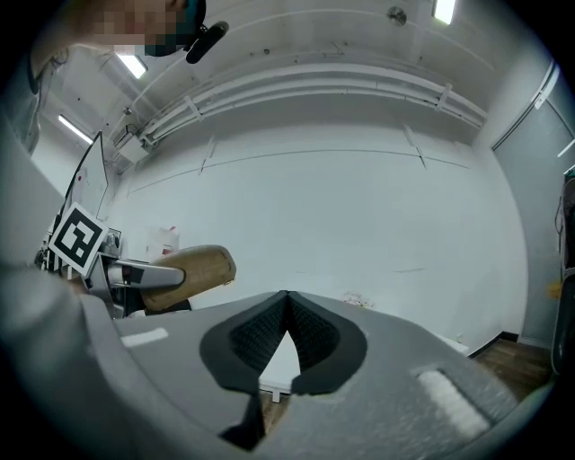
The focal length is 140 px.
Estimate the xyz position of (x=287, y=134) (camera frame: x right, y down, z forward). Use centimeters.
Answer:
(-1.0, -99.1, 127.4)

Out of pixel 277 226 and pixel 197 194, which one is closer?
pixel 277 226

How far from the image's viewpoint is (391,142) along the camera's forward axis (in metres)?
1.043

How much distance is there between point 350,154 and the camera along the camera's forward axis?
1067 millimetres

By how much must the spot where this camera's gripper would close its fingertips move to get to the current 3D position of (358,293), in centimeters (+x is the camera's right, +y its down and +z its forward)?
(46.8, 37.9, 68.1)

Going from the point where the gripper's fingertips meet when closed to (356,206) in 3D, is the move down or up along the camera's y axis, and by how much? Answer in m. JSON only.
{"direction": "up", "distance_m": 0.214}

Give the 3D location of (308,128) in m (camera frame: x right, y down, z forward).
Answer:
(0.220, -1.066, 1.253)

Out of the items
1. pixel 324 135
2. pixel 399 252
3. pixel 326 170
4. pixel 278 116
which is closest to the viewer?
pixel 399 252

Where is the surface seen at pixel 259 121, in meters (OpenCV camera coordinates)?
(-0.360, -1.328, 1.430)

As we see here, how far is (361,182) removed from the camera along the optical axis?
98.2 centimetres

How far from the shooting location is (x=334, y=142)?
113.5cm

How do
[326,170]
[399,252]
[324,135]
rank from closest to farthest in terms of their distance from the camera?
[399,252] → [326,170] → [324,135]

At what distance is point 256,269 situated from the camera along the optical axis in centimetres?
96.2

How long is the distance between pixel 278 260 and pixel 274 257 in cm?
4.2

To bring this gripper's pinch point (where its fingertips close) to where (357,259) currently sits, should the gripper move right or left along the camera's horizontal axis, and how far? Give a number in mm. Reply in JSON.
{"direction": "right", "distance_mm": 474}

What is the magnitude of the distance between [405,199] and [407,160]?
451mm

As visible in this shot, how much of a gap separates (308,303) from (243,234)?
3.388 ft

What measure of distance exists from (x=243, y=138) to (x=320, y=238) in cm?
140.9

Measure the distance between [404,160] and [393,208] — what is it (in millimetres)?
573

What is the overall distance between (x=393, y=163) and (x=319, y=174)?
71.0 centimetres

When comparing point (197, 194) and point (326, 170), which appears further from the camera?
point (197, 194)

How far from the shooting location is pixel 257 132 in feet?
4.490

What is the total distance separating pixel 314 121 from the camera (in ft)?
4.160

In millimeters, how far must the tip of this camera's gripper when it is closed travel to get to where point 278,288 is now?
875

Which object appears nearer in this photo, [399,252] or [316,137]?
[399,252]

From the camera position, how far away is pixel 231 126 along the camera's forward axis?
1.517 m

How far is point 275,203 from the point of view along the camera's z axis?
1.071 m
